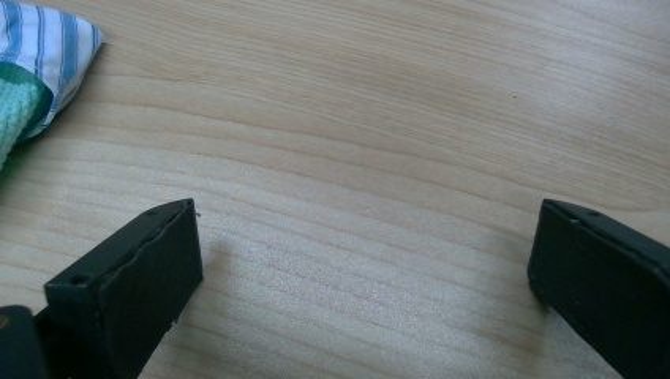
z offset the point at column 207, row 30 from the point at column 337, row 327 (cm) ... 5.2
the point at column 289, row 138 depth (cm) ... 11.5
the point at column 286, row 117 range from camera (cm) ... 11.9
the point at column 335, row 106 distance from lens (cm) ... 12.1
true distance the point at column 496, row 210 to the point at column 289, row 138 (cm) ... 6.9
